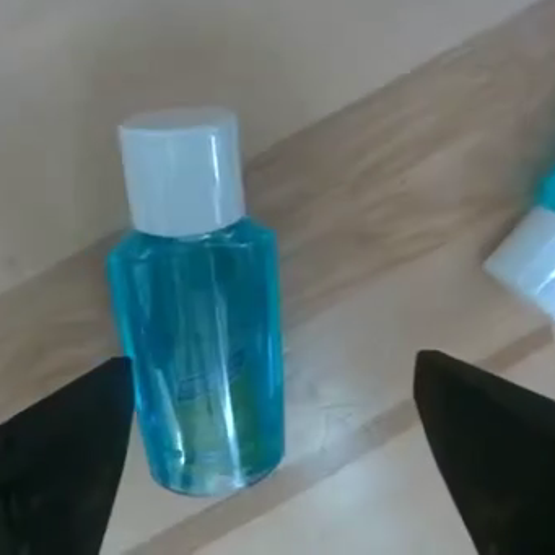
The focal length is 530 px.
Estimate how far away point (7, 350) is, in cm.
12.7
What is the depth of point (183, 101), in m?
0.110
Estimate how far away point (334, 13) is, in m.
0.109
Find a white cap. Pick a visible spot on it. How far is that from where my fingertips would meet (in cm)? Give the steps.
Where the fingertips would meet: at (280, 359), depth ~ 11.0 cm
White cap: at (179, 142), depth ~ 9.4 cm
Ahead = object depth - fingertip depth = 9.4 - 11.0 = -1.6 cm
Right of the fingertips ~ -1.9 cm
Down from the fingertips ~ -4.1 cm
Distance = sqrt(ahead**2 + right**2 + down**2) = sqrt((-1.6)**2 + (-1.9)**2 + (-4.1)**2) = 4.8 cm
